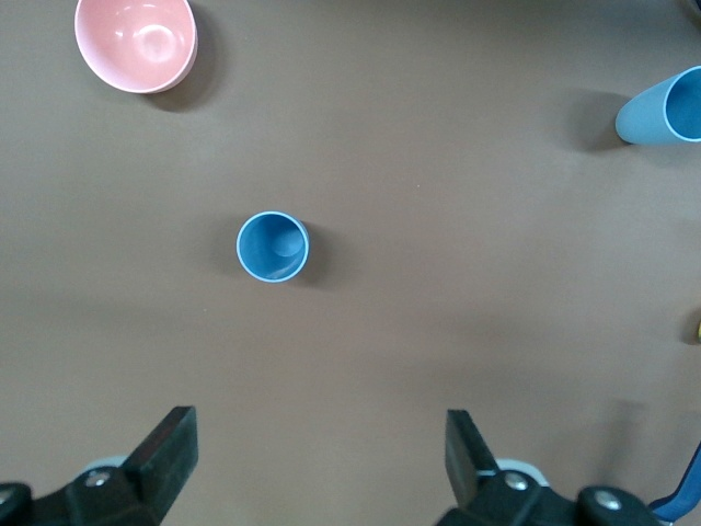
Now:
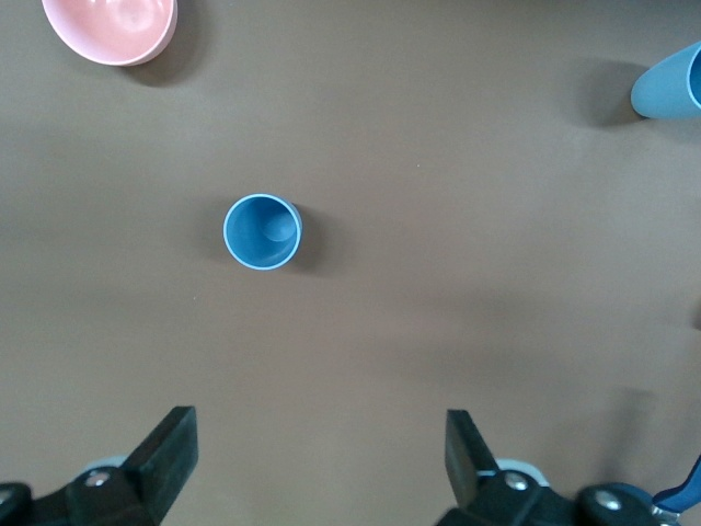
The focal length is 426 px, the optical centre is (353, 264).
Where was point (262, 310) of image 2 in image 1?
[269, 322]
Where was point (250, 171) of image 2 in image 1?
[260, 190]
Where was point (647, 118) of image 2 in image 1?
[631, 144]
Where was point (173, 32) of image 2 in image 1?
[193, 63]
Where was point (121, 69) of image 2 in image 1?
[143, 96]
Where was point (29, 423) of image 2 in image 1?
[41, 431]
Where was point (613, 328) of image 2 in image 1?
[605, 341]
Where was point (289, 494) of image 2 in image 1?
[293, 503]
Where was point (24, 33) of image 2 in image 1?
[56, 64]
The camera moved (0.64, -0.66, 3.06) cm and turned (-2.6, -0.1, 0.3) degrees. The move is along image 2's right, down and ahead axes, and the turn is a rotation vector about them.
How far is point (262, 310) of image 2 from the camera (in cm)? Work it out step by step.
Same point in image 1: (269, 322)
Lens distortion: small
Corrected for the turn = (269, 322) rotated by (2.6, 0.1, -0.3) degrees = (270, 303)
Parallax in x = 270 − 262 = 8 px, too small to triangulate
Depth by eye ≈ 56.5 cm
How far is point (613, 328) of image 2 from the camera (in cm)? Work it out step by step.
Same point in image 1: (605, 341)
Lens distortion: small
Corrected for the turn = (605, 341) rotated by (2.6, 0.1, -0.3) degrees = (605, 320)
Parallax in x = 605 − 613 = -8 px, too small to triangulate
Depth by eye ≈ 57.5 cm
